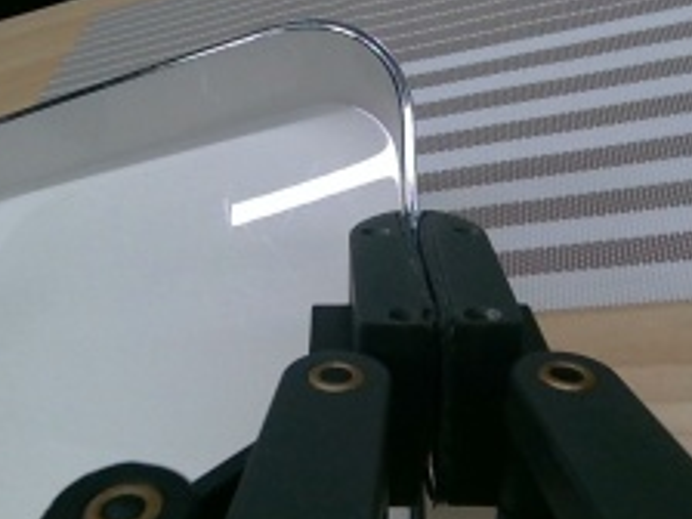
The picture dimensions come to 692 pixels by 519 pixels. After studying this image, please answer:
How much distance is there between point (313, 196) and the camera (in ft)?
0.544

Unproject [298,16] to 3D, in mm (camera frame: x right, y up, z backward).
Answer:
(-28, 144, -391)

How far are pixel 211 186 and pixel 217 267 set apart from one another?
0.024m

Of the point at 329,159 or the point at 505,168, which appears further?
the point at 505,168

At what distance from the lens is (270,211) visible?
0.553 ft

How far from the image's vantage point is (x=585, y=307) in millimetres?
212

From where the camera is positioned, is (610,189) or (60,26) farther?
(60,26)

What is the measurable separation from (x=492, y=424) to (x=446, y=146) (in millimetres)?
211

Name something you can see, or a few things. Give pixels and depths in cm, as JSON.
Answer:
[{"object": "placemat", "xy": [665, 75], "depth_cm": 25.8}, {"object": "tray", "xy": [137, 307], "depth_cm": 16.9}]

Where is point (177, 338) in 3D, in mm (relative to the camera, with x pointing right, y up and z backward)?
(-40, -19, -162)

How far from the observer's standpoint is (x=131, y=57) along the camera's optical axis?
1.421 feet

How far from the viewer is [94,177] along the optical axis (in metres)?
0.192

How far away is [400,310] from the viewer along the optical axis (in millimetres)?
81

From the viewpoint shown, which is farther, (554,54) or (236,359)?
(554,54)

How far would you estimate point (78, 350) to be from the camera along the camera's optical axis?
16.9cm

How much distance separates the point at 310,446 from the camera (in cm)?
6.2

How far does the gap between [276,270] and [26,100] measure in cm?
36.4

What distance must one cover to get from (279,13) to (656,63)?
0.227m
